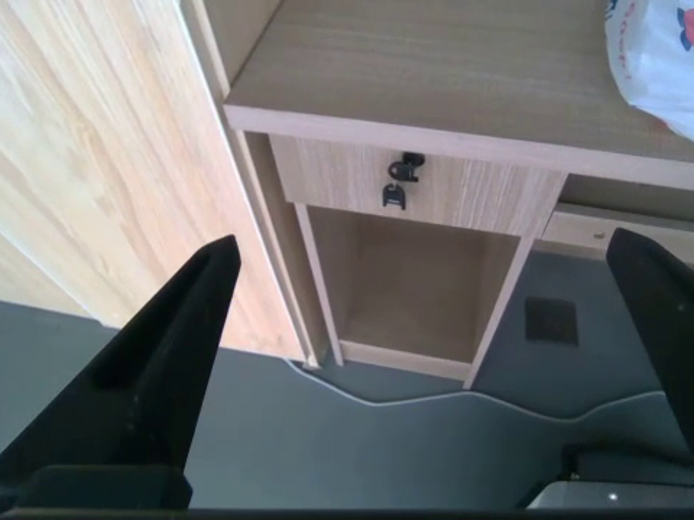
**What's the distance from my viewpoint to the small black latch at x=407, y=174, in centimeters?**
The depth is 46.0 cm.

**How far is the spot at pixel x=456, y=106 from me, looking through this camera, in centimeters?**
43.2 cm.

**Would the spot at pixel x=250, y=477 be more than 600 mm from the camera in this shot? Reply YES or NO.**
YES

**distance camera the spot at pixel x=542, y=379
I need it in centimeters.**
Its depth is about 100.8 cm.

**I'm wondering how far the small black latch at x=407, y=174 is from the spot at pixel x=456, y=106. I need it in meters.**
I get 0.076 m.

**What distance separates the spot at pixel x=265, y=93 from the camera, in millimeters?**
455 mm, roughly.

